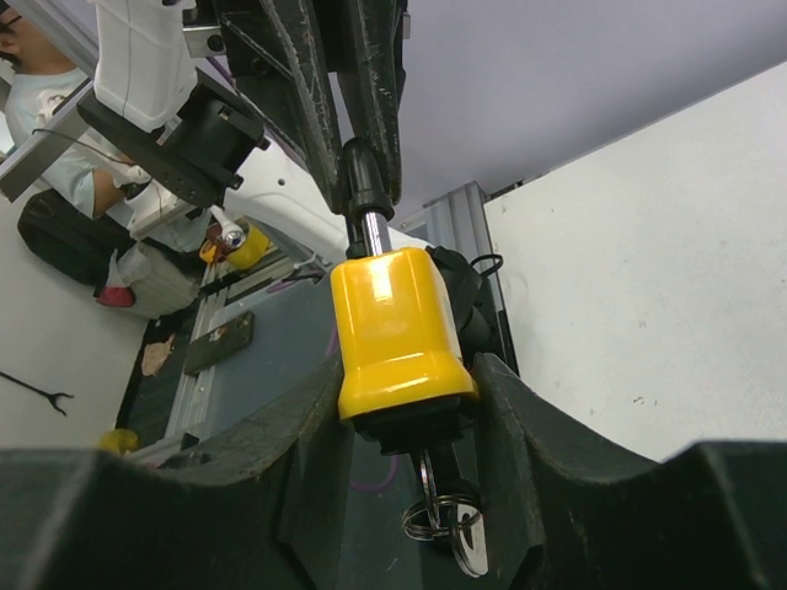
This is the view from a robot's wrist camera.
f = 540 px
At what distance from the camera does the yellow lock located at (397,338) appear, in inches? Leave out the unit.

4

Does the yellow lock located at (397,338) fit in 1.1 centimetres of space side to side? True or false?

false

